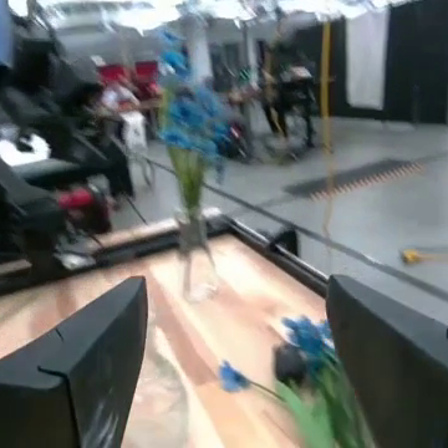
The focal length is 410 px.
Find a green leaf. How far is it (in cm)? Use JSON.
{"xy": [299, 408], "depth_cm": 37.9}
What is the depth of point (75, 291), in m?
0.699
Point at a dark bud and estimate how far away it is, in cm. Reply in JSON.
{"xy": [288, 356], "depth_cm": 43.3}
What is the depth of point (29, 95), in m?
0.571
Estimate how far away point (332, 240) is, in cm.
304.4
